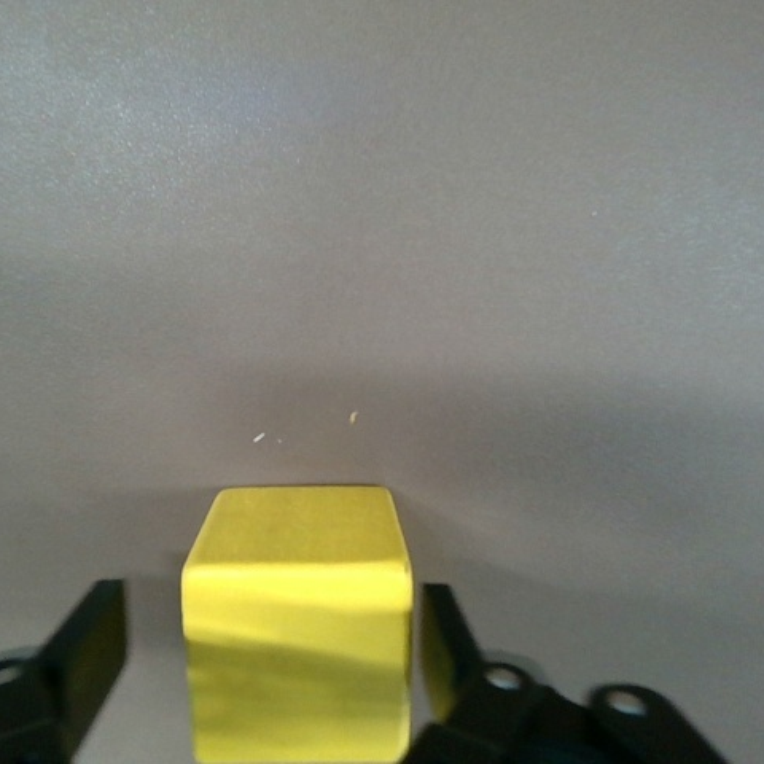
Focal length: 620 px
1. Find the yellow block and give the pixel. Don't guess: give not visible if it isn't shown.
(298, 611)
